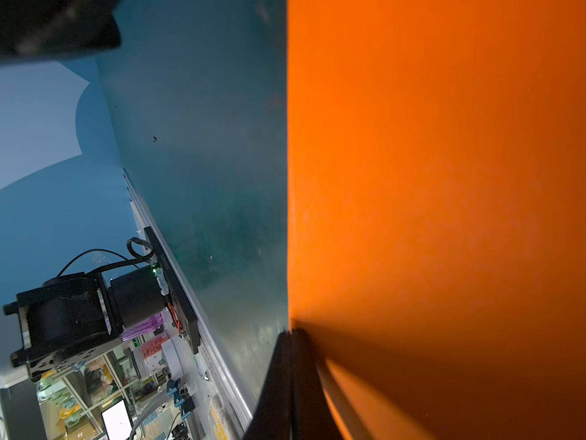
Check which of the point at (x=11, y=88) and the point at (x=267, y=323) is farther from the camera. the point at (x=11, y=88)
In this picture, how far from the camera is the point at (x=248, y=334)? (Unit: cm) 15.1 centimeters
Figure out whether the point at (x=226, y=288) or the point at (x=22, y=342) is nearer the camera. the point at (x=226, y=288)
The point at (x=245, y=338) is how far from the camera? (Unit: cm) 15.8 centimeters
What's the distance from my viewpoint to the point at (x=75, y=86)? (Unit: cm) 40.9 centimeters
Can you estimate how far the point at (x=245, y=338) is from the point at (x=267, y=323)? (Unit: cm) 4.5 centimeters
